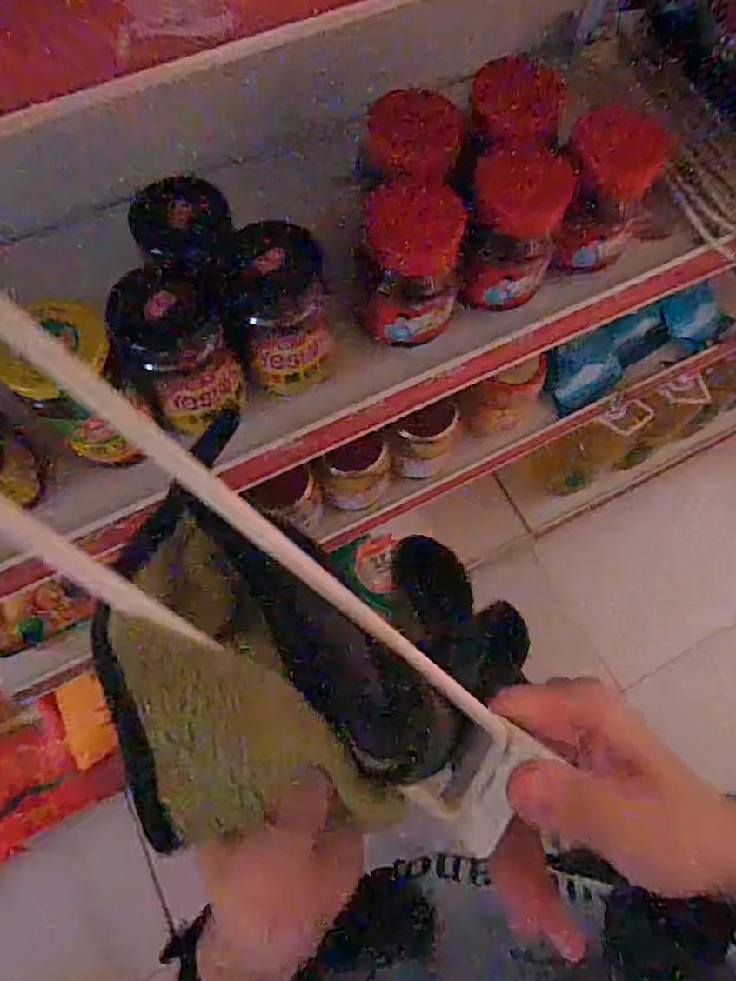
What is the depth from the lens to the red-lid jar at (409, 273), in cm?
47.4
